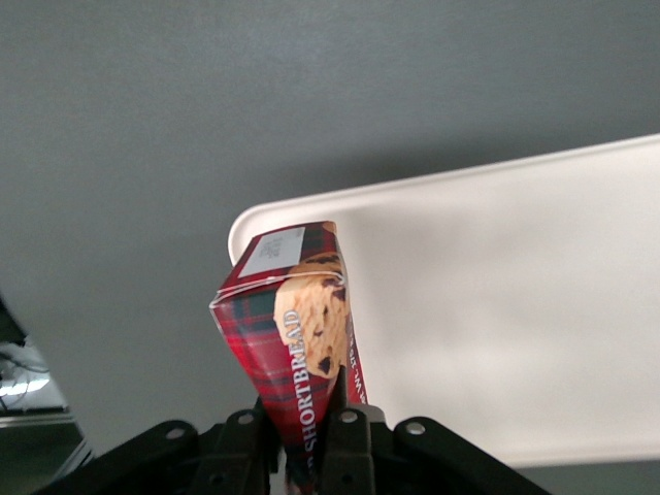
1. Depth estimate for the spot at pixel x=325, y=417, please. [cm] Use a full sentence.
The z-distance from the camera to the spot at pixel x=325, y=417 is 11.9 centimeters.
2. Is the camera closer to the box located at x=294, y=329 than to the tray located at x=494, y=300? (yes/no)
yes
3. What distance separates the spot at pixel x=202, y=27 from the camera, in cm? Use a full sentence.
The camera sees the spot at pixel x=202, y=27 at a depth of 26.1 centimeters.
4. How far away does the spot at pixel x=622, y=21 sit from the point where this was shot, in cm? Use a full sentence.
The estimated depth of the spot at pixel x=622, y=21 from the camera is 23.7 centimeters.
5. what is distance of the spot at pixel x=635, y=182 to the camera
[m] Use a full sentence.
Measured from the camera, the spot at pixel x=635, y=182 is 0.270 meters away.
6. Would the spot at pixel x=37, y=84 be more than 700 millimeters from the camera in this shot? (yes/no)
no
